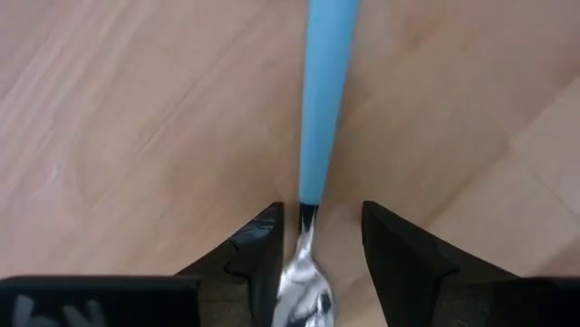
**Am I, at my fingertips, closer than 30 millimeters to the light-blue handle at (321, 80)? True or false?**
false

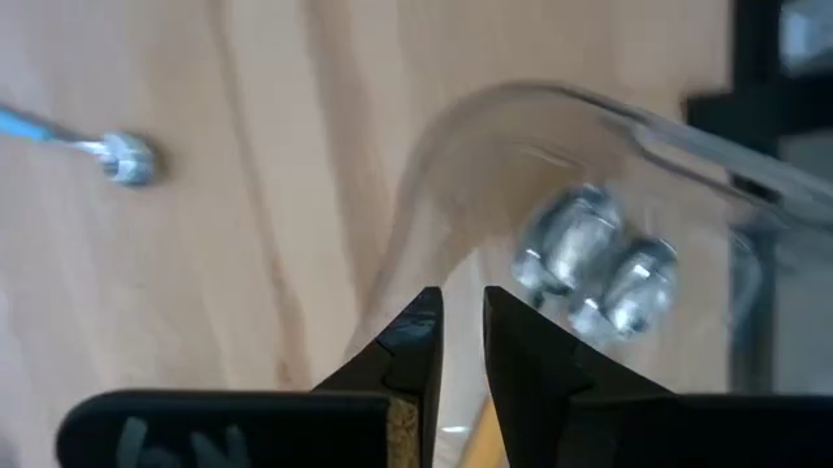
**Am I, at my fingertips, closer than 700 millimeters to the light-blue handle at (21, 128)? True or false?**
true

